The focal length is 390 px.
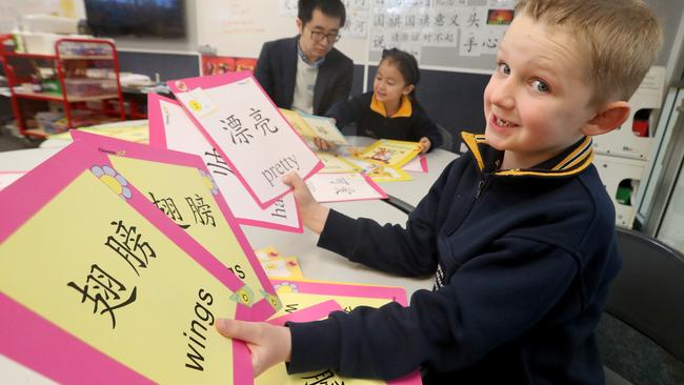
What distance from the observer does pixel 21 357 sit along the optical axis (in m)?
0.24

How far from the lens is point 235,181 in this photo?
0.73m

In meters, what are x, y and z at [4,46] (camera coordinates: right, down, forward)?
(-2.33, -1.01, 2.69)

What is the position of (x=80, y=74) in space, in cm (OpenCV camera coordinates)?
(-187, -85, 279)

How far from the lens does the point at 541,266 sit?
48 cm

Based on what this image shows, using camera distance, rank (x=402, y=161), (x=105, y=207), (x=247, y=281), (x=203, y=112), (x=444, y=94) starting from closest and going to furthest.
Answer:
(x=105, y=207)
(x=247, y=281)
(x=203, y=112)
(x=402, y=161)
(x=444, y=94)

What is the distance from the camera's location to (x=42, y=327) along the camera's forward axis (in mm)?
254

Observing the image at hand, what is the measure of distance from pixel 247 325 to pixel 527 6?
54 cm

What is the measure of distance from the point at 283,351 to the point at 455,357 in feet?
0.72

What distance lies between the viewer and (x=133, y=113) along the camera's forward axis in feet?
10.8

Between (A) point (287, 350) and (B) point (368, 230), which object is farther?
(B) point (368, 230)

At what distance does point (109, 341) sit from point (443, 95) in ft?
8.62

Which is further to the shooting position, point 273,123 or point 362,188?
point 362,188

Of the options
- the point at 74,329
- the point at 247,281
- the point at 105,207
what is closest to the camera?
the point at 74,329

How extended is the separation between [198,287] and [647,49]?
621mm

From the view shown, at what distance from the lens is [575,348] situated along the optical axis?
0.55 meters

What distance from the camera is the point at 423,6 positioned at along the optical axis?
2.59m

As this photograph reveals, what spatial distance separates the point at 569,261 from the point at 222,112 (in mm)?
608

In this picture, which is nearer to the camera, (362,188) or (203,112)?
(203,112)

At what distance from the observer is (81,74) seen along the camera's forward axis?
9.16 ft

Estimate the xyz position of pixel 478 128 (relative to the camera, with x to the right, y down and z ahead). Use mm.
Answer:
(906, -423, 2586)

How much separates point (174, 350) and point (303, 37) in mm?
1720

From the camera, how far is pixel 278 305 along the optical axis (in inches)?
18.9
